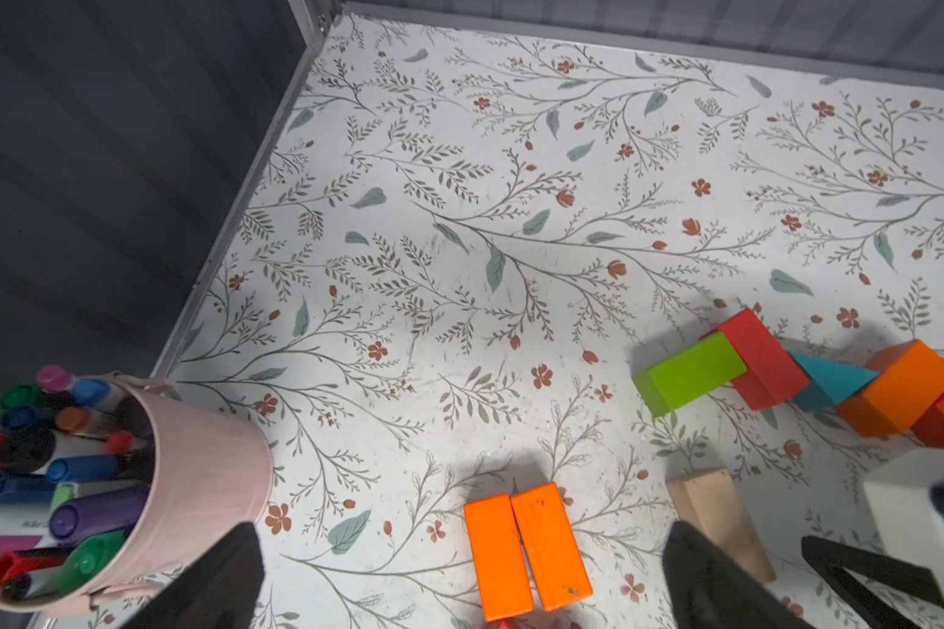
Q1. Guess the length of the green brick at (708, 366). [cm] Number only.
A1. 7

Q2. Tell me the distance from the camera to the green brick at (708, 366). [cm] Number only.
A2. 28

